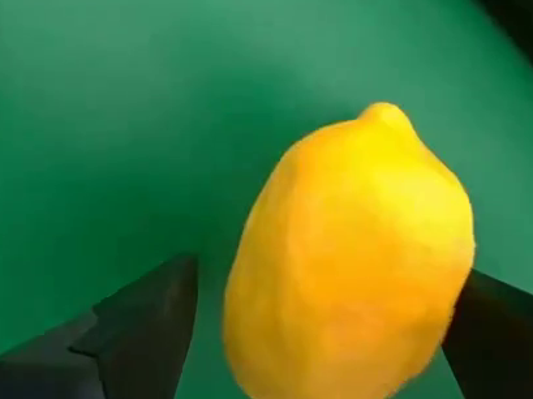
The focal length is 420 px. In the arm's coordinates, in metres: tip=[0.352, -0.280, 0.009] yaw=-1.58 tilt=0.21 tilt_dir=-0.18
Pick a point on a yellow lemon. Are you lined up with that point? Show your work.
Yellow lemon: pixel (352, 251)
Going straight down, the gripper lands at: (314, 272)
Gap right in the image ≈ 0.002 m
Gap up in the image ≈ 0.014 m
Image right, in the arm's axes = (cos(yaw), sin(yaw)) = (cos(-1.58), sin(-1.58)) = (-0.009, -1.000)
Image up, in the arm's axes = (-sin(yaw), cos(yaw)) = (1.000, -0.009)
Move = gap right × image right + gap up × image up = 0.002 × (-0.009, -1.000) + 0.014 × (1.000, -0.009) = (0.014, -0.002) m
Goal = tip + move = (0.352, -0.280) + (0.014, -0.002) = (0.366, -0.282) m
Length of the move = √(0.014² + (-0.002)²) = 0.014 m
Lined up (within 0.02 m)? 0.014 < 0.02, so yes
